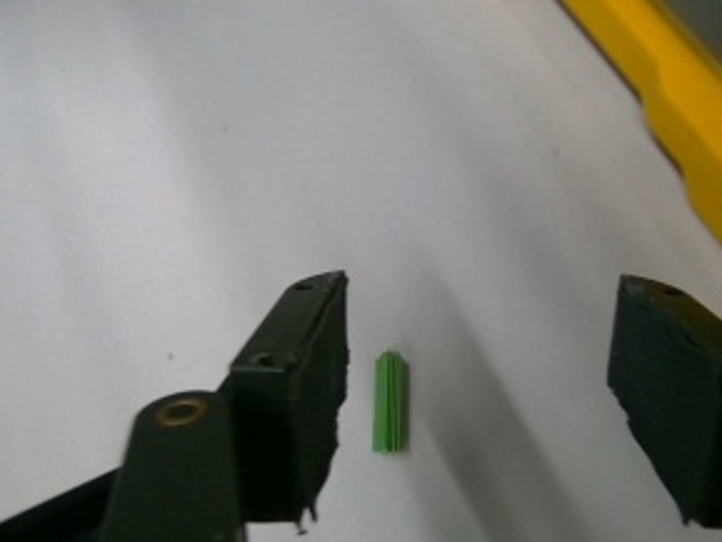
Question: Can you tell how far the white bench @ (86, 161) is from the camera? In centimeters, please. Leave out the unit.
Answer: 18.5

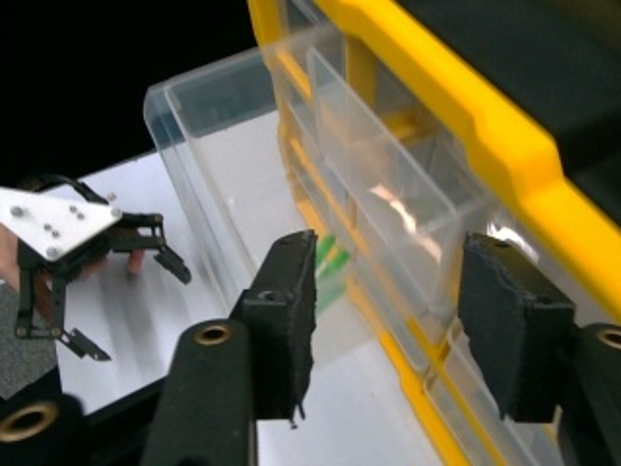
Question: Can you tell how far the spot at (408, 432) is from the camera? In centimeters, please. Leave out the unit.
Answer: 36.4

